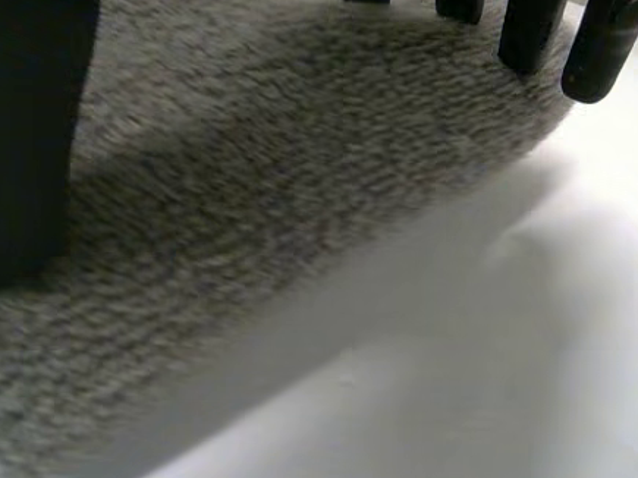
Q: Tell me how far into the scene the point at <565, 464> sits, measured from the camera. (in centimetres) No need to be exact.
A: 13
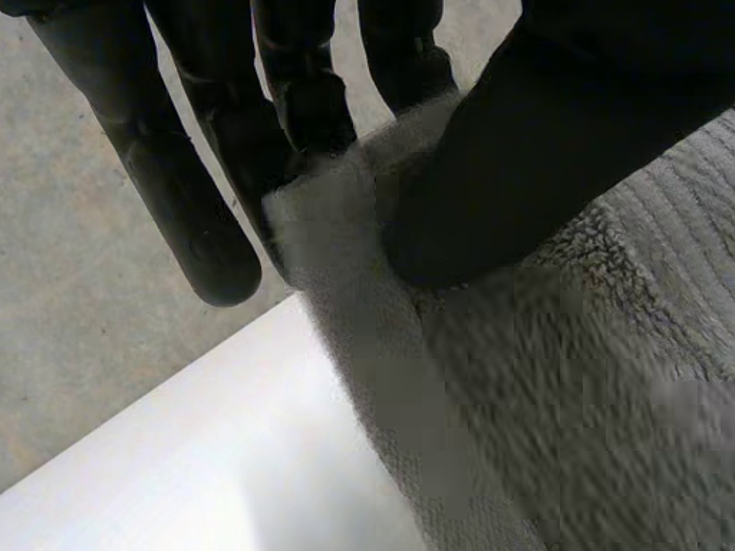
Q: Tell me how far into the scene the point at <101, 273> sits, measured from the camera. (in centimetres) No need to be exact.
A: 48
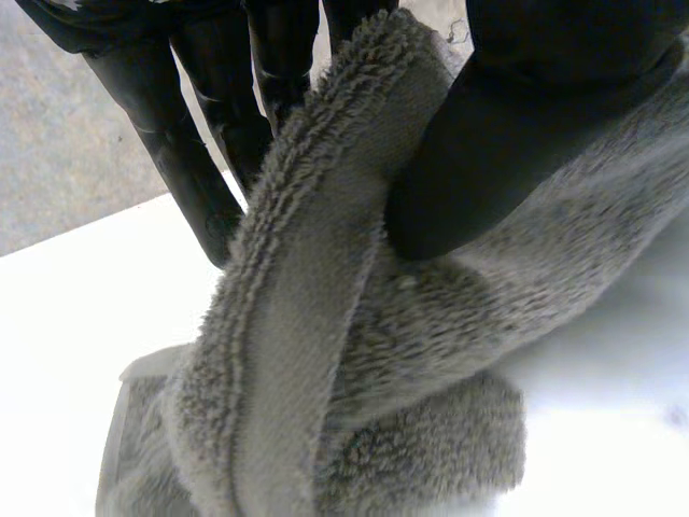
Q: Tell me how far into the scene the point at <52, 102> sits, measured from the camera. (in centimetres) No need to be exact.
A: 57
